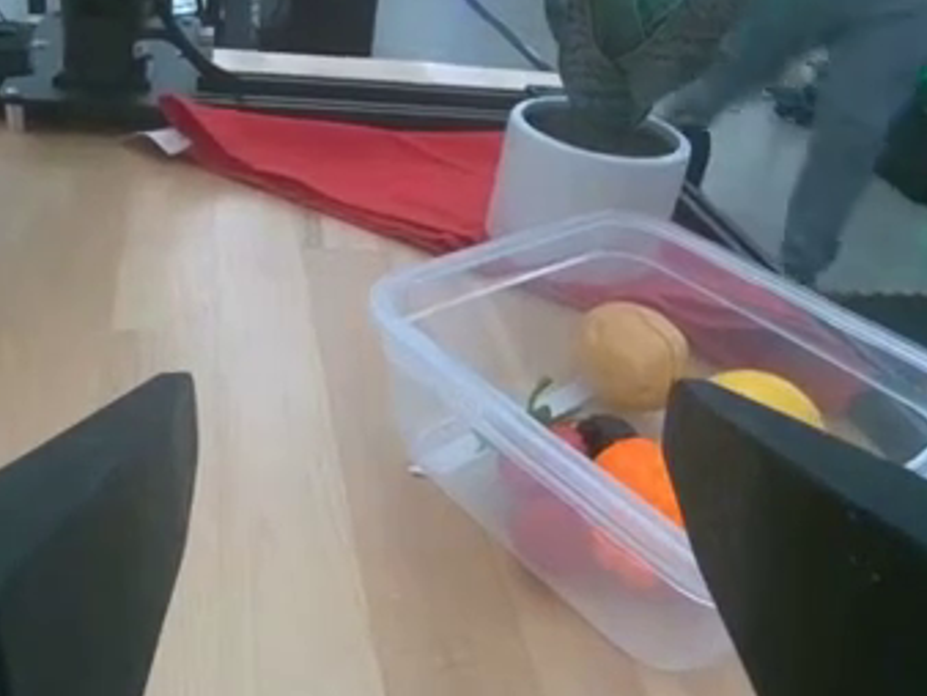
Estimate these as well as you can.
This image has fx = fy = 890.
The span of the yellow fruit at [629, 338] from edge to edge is 43 millimetres.
